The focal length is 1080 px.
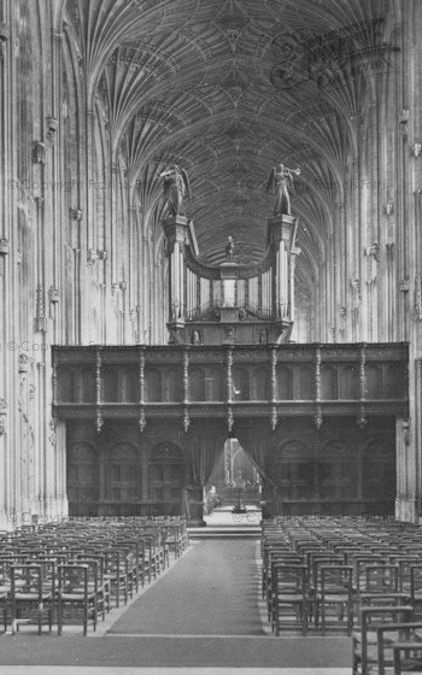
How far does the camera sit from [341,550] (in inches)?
691

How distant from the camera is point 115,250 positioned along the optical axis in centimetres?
5881

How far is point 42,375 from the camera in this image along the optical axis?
38.5 m

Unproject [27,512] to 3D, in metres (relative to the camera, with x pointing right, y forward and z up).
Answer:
(-6.04, 35.38, -5.76)

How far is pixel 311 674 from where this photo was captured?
442 inches

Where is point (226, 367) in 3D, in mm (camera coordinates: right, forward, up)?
(559, 39994, -1096)

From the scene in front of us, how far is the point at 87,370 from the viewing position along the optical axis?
39890 mm

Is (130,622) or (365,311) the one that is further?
(365,311)

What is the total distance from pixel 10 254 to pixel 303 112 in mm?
33903

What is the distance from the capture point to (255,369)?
132 feet

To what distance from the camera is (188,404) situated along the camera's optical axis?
130 feet

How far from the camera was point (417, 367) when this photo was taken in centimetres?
3735

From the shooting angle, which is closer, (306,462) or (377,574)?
(377,574)

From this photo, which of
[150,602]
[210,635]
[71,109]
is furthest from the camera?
[71,109]

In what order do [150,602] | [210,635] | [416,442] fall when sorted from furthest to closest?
[416,442], [150,602], [210,635]

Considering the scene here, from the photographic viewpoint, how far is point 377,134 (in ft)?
159

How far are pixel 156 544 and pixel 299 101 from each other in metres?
42.2

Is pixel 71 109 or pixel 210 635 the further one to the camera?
pixel 71 109

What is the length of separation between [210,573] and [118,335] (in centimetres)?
3948

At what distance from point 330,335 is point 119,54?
94.3 ft

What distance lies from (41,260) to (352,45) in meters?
18.8

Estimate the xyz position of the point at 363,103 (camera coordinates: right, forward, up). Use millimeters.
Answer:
(7578, 53699, 11650)

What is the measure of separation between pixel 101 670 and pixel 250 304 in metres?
39.2
